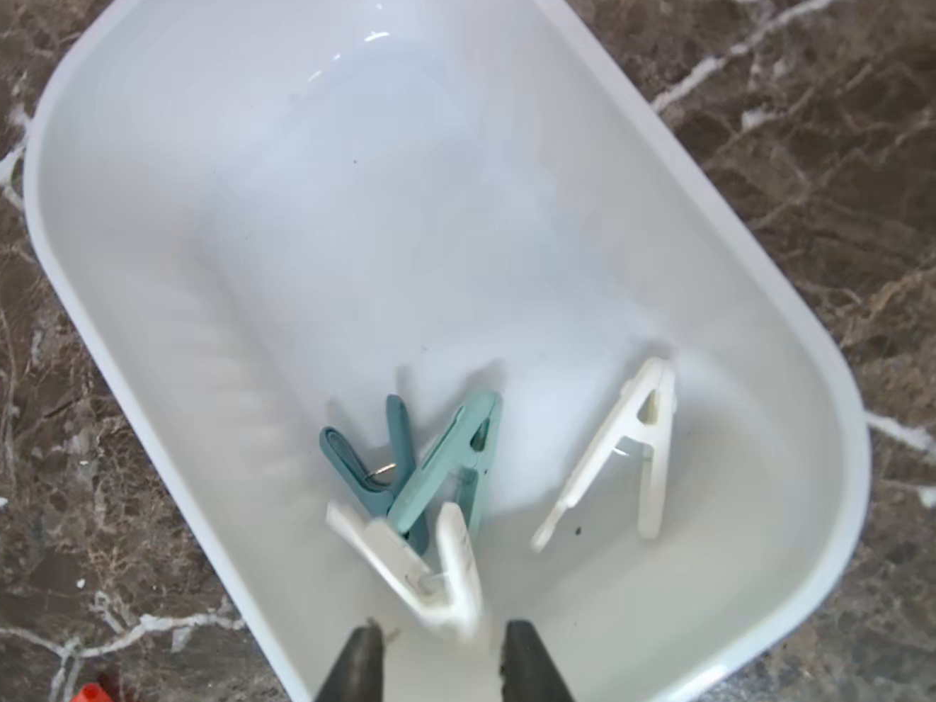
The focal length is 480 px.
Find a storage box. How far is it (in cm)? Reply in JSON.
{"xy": [71, 269], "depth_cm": 15.1}
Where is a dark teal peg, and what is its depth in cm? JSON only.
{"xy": [359, 465], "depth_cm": 18.9}
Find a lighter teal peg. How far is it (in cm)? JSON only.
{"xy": [452, 465], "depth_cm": 18.6}
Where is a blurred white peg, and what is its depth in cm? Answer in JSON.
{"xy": [420, 574], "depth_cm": 17.4}
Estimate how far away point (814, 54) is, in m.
0.175
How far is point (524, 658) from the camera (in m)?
0.082
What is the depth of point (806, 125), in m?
0.175
